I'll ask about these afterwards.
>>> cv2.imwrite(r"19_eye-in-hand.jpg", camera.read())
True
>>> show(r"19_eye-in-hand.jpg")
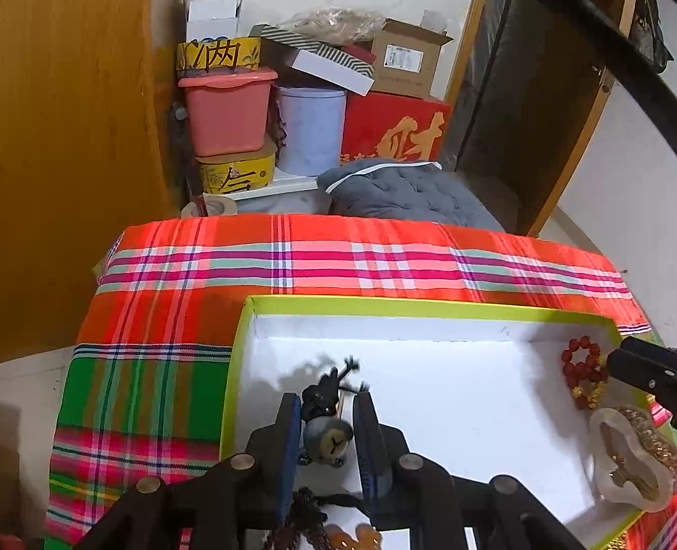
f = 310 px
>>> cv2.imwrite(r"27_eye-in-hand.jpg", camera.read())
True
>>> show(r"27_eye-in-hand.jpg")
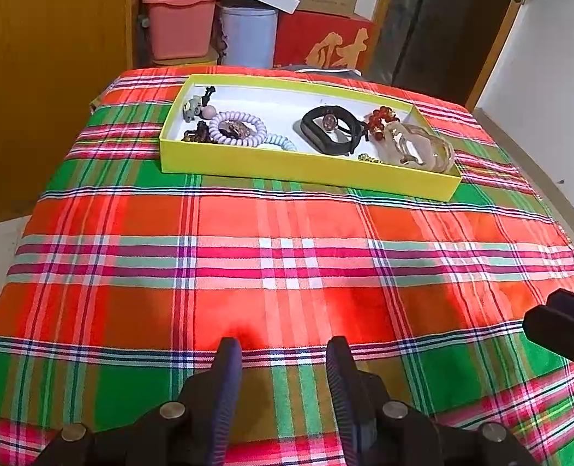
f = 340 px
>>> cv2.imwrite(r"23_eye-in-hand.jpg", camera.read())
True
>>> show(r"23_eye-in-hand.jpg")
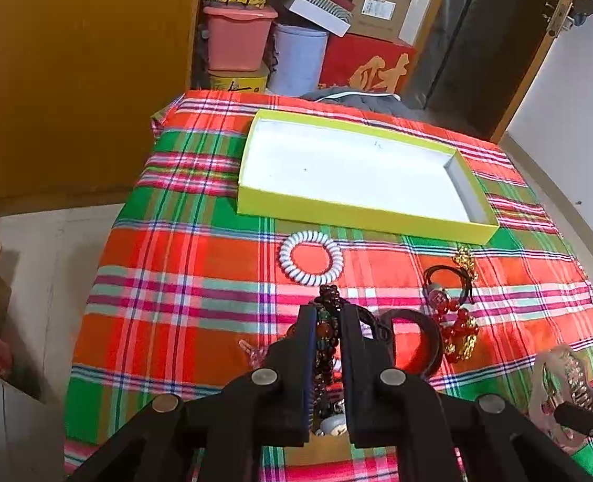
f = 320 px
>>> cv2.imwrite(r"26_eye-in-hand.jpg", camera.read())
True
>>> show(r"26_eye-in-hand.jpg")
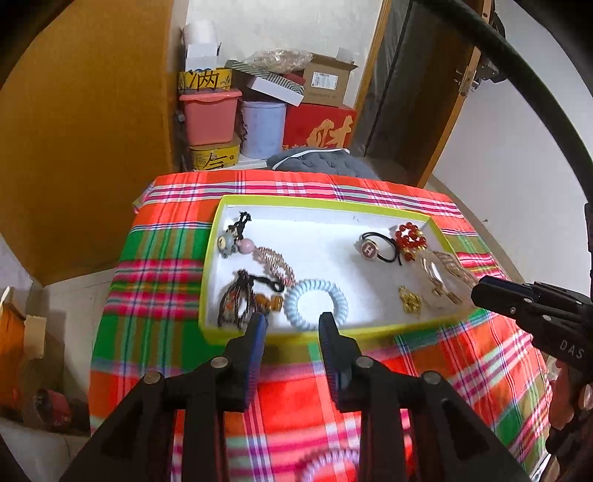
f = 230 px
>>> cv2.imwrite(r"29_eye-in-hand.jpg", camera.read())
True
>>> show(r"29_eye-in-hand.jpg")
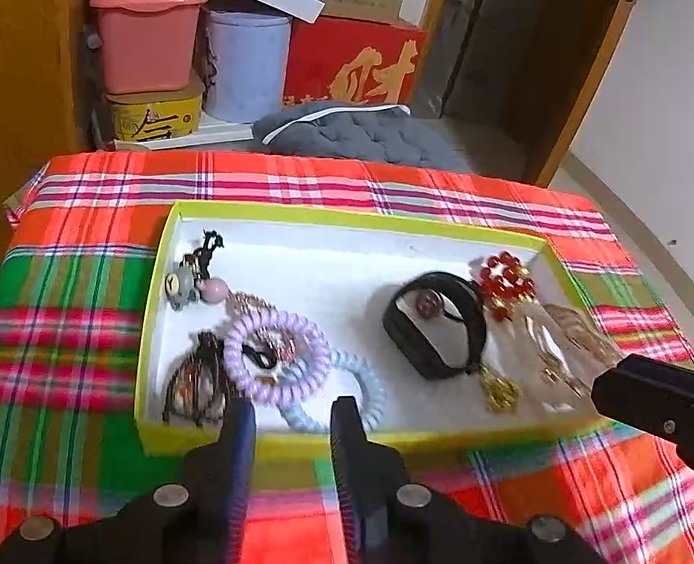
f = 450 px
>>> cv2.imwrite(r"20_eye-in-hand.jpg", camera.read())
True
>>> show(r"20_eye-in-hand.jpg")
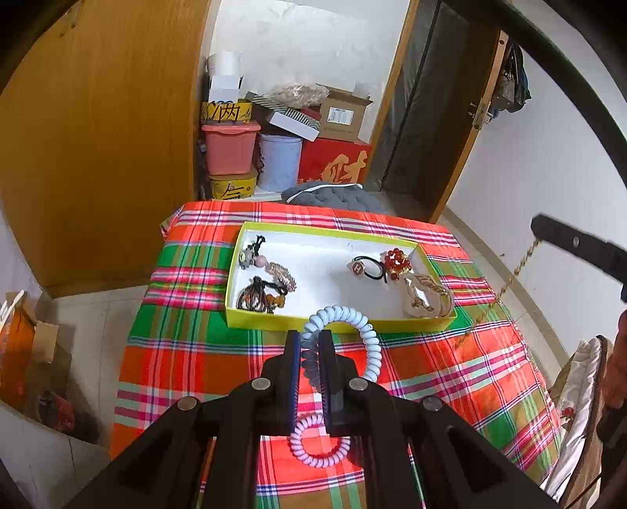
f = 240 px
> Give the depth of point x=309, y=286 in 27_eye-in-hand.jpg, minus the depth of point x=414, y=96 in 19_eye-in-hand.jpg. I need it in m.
-0.665
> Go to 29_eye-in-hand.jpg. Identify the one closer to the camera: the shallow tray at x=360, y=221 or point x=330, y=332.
point x=330, y=332
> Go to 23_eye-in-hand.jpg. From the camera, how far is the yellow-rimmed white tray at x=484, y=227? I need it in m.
0.301
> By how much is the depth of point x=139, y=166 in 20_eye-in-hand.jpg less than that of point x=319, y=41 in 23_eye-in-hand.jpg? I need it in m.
0.440
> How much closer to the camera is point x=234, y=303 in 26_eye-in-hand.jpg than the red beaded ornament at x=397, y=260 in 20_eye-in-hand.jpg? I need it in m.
0.171
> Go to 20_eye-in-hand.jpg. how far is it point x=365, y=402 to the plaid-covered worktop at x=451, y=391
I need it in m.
0.235
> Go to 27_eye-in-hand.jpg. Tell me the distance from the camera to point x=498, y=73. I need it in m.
1.612
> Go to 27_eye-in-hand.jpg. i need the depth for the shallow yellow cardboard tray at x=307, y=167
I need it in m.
0.278
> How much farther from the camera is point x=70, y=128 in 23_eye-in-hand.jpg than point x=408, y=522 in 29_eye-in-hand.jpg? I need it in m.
0.577
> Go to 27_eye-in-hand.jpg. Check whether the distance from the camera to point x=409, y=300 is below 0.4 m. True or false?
true
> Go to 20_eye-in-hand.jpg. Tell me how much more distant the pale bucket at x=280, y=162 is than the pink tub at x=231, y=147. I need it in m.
0.169
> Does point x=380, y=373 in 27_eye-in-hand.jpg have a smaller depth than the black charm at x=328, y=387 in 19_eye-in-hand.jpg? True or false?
false
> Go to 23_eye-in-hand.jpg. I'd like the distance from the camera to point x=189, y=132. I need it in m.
0.370
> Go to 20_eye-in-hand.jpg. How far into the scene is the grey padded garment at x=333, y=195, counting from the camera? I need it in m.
0.949
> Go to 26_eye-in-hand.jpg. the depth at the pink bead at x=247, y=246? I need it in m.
0.216
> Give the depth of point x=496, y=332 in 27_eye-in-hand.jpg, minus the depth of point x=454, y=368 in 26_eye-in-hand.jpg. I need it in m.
0.045
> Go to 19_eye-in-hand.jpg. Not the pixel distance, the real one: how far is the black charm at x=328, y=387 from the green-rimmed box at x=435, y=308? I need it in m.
0.076
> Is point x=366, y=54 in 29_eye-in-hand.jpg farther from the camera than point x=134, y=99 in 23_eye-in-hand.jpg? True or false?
true
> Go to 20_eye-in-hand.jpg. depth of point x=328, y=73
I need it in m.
0.889
